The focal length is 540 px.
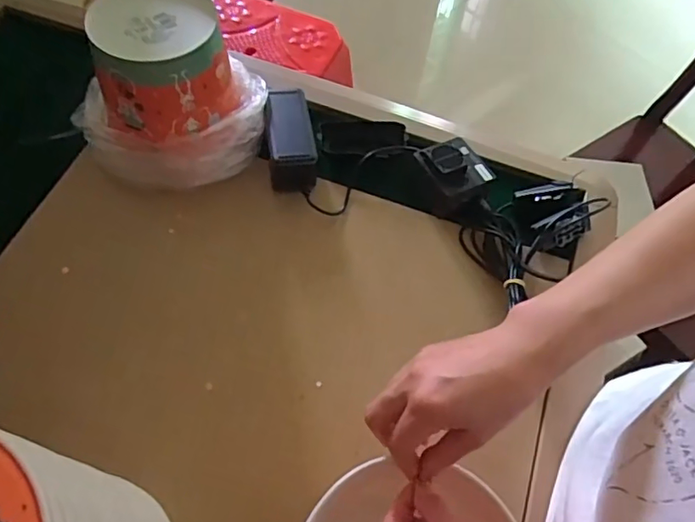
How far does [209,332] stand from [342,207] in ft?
0.69

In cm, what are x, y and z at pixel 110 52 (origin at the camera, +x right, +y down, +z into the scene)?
(-23.1, -20.3, 52.1)

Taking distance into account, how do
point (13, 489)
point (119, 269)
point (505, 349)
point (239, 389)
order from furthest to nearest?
1. point (119, 269)
2. point (239, 389)
3. point (505, 349)
4. point (13, 489)

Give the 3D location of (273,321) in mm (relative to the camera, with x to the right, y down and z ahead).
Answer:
(-81, 66, 586)

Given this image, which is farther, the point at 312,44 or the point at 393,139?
the point at 312,44

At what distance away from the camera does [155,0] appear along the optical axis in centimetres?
57.0

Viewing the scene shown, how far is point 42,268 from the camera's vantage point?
0.59 meters

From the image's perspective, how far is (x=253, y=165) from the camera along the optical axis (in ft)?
2.12

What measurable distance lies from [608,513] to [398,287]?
32.4 cm

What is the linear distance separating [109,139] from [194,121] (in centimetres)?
10.0

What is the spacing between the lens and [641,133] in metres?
1.22

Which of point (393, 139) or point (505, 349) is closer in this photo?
point (505, 349)

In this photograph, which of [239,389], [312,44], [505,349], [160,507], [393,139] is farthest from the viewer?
[312,44]

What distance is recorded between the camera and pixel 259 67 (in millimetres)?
741

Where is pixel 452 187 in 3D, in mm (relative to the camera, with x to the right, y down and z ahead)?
(121, -85, 620)

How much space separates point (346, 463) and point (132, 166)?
0.40 meters

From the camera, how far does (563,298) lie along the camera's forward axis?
357 millimetres

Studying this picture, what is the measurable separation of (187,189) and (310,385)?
267 mm

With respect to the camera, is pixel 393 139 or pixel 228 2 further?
pixel 228 2

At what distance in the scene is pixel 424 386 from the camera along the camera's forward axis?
0.34 metres

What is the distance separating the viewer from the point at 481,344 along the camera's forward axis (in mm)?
354

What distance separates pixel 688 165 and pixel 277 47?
875 mm

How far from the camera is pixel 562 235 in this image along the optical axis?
611mm
